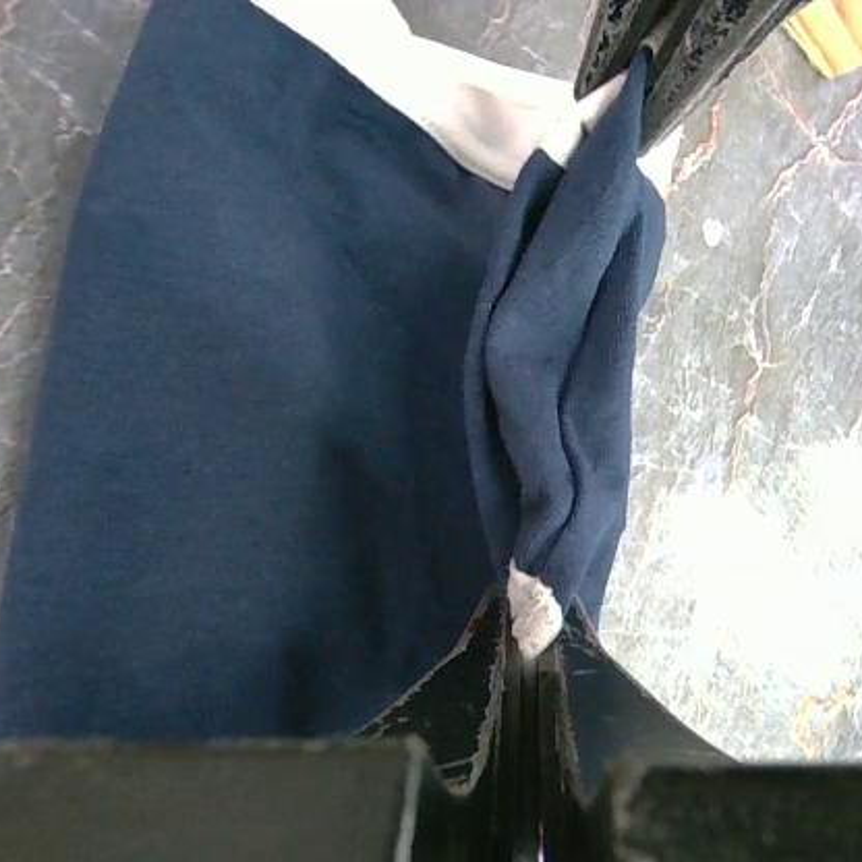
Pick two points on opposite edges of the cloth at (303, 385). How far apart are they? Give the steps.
Real size ≈ 8.5 cm
Opposite edges: (49, 349), (626, 431)
Apparent size = √((626 - 49)² + (431 - 349)²) = 583 px
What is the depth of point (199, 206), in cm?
12.5
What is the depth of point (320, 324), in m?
0.14
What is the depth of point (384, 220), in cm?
14.4
